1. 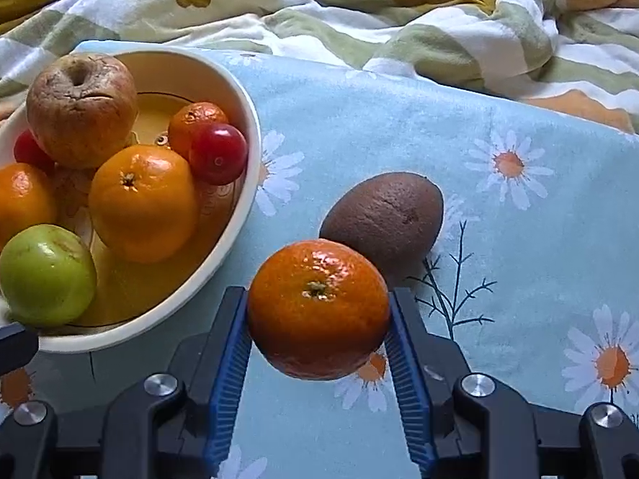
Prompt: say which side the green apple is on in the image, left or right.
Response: left

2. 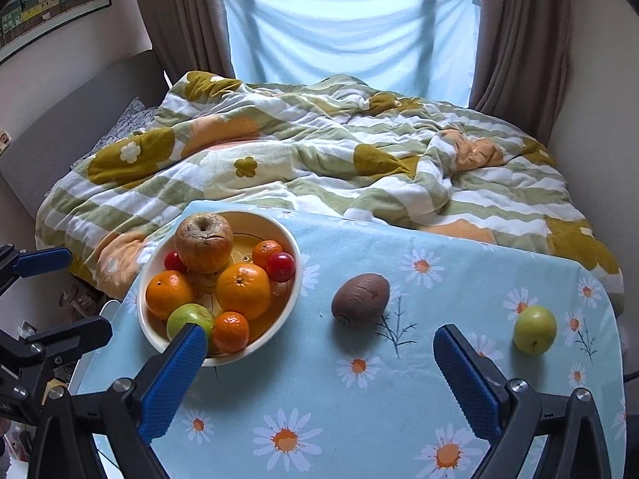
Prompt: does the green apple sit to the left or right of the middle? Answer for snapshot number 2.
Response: right

